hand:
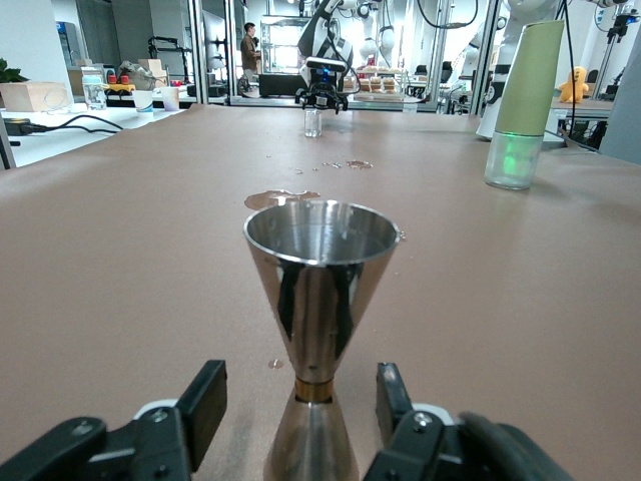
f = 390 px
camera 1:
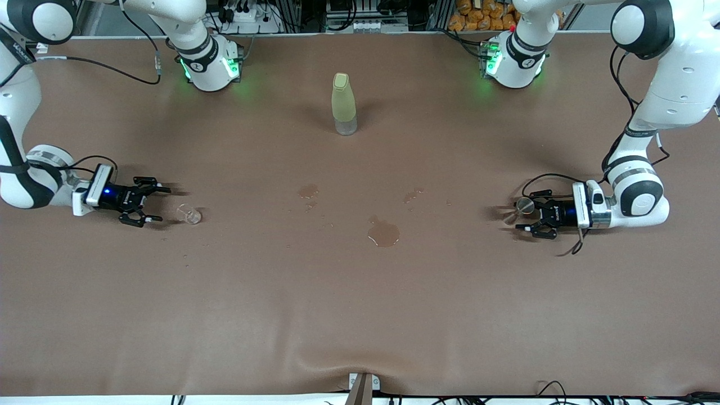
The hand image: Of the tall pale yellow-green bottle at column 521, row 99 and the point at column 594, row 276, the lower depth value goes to the point at column 594, row 276.
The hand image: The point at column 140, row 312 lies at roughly twenty-eight centimetres from the camera.
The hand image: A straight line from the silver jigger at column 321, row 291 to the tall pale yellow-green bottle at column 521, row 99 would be fifty-nine centimetres long.
